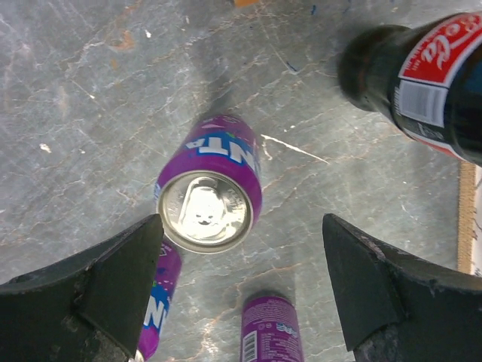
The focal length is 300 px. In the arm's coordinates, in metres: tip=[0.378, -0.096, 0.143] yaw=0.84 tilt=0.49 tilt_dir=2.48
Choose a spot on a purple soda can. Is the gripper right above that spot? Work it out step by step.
Purple soda can: pixel (208, 186)
Spot straight below the gripper: (242, 205)
Offset right in the picture ~ -0.017 m
Offset up in the picture ~ 0.012 m
Picture right, in the arm's axes = (cos(yaw), sin(yaw)) = (cos(0.84), sin(0.84)) = (0.667, 0.745)
Picture up, in the arm's axes = (-sin(yaw), cos(yaw)) = (-0.745, 0.667)
Move = offset right * picture right + offset up * picture up = -0.017 * (0.667, 0.745) + 0.012 * (-0.745, 0.667) = (-0.020, -0.005) m
Goal = tip + move = (0.378, -0.096) + (-0.020, -0.005) = (0.358, -0.101) m
Length of the move = sqrt((-0.020)**2 + (-0.005)**2) = 0.021 m
Lined up (within 0.02 m)? 0.021 >= 0.02, so no
